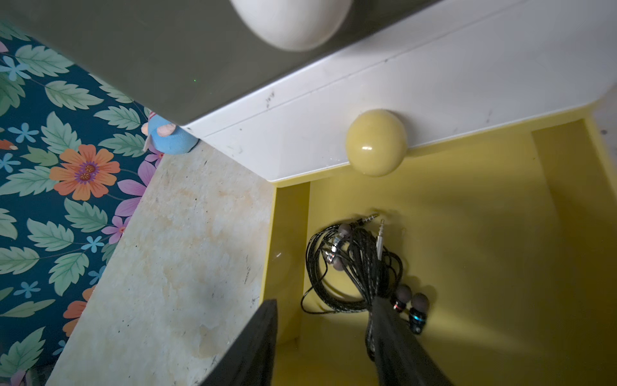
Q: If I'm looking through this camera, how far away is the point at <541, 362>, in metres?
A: around 0.12 metres
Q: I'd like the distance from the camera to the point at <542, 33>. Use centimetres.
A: around 7 centimetres
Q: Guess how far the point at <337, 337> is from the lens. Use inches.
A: around 7 inches
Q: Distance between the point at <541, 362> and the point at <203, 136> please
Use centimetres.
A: around 23 centimetres
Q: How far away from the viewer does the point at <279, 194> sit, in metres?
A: around 0.19 metres
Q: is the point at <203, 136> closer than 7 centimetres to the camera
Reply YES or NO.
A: NO
